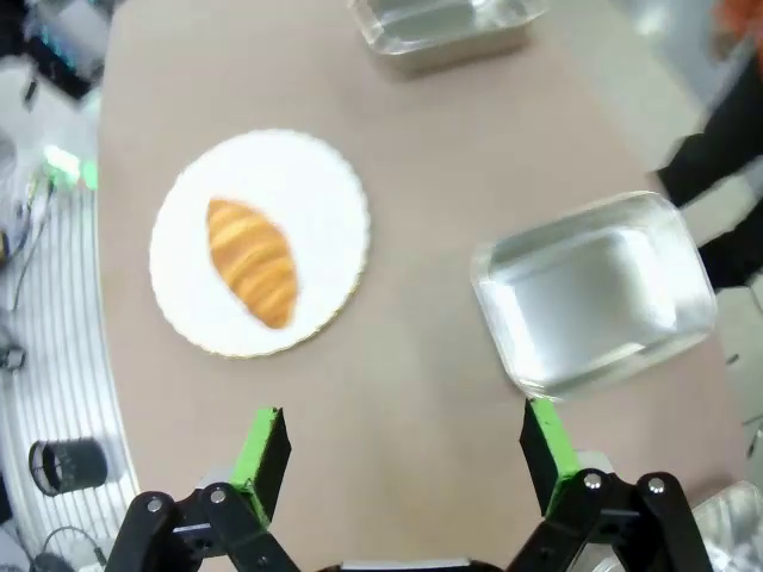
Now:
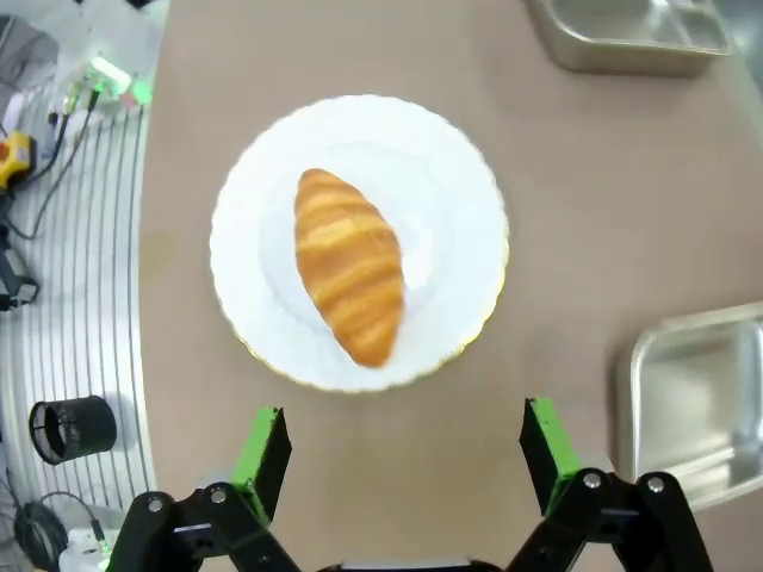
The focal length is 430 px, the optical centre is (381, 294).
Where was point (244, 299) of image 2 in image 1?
[181, 302]
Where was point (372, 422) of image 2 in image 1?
[290, 377]
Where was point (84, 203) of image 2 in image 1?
[54, 275]
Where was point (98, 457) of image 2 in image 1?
[94, 490]
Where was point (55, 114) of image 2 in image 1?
[20, 204]
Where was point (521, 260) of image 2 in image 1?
[383, 226]
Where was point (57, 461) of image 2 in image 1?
[56, 493]
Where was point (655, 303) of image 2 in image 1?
[507, 233]
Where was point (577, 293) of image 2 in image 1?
[435, 240]
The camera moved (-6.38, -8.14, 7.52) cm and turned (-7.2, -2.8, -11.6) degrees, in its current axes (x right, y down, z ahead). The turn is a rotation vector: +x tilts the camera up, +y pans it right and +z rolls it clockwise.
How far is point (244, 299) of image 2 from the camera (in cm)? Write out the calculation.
In image 1: (181, 302)
Lens distortion: too large to triangulate
Depth ≈ 31.4 cm
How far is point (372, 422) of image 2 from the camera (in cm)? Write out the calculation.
In image 1: (290, 377)
Lens distortion: small
With the camera's turn undone = (290, 377) rotated by (7.2, 2.8, 11.6) degrees = (304, 305)
Disparity in y = 305 − 422 = -117 px
Pixels from centre = 305 − 294 = 11 px
Depth = (focal length × move down − pixels from centre × move ahead) ÷ disparity = (430 × (-8.14) − 11 × 7.52) ÷ (-117) = (-3500.2 − 82.72) ÷ (-117) = -3582.92 ÷ (-117) = 30.6 cm
